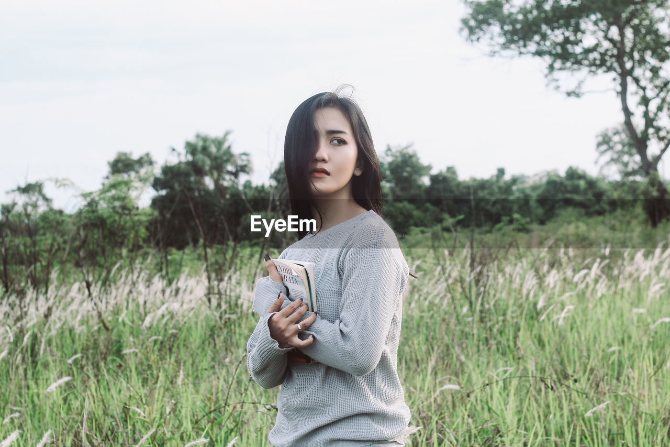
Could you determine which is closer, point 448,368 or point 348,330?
point 348,330

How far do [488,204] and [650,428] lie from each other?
44.7 feet

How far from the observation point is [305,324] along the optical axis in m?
1.28

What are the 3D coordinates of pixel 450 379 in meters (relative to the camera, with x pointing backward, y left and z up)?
(-2.89, -0.65, -0.87)

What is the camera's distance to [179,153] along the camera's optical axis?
40.6 feet

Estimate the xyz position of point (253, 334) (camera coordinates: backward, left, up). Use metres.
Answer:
(-1.54, 0.24, -0.33)

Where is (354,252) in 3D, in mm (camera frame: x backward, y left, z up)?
(-1339, -50, -75)

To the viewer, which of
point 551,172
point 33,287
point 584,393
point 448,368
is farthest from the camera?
point 551,172

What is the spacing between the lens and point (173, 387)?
2742mm

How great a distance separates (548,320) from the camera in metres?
4.02

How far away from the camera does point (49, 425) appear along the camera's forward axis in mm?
2402

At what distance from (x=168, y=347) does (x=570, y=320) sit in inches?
112

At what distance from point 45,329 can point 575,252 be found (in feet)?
23.0

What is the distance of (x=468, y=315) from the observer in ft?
12.7

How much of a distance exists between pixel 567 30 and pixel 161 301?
19.6 metres

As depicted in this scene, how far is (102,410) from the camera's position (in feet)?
8.31

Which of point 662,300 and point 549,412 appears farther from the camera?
point 662,300

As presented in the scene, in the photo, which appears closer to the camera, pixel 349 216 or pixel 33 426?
pixel 349 216

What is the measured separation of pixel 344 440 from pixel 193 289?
2.92 m

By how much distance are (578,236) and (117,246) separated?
10.2 m

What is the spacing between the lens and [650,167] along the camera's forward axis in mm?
18922

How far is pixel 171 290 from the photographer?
4.62 meters

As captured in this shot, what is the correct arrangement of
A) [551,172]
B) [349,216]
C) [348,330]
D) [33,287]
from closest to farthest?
[348,330] < [349,216] < [33,287] < [551,172]
